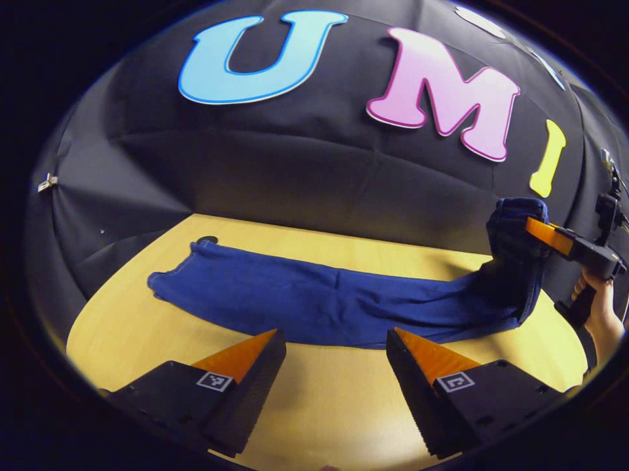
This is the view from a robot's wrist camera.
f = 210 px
The photo places pixel (315,152) at a depth of 382 mm.
In camera coordinates, pixel (350,173) has a depth of 406 mm.
Pixel (192,271) lies at a distance from pixel (447,185) of about 573 mm.
Pixel (192,271) sits 350 mm from the camera.
From the camera's viewpoint, the farther of pixel (478,135) and pixel (191,343) is pixel (478,135).
The distance from the camera to pixel (272,92) is 295 mm.
By my estimate, pixel (447,185) is 390 mm from the camera.
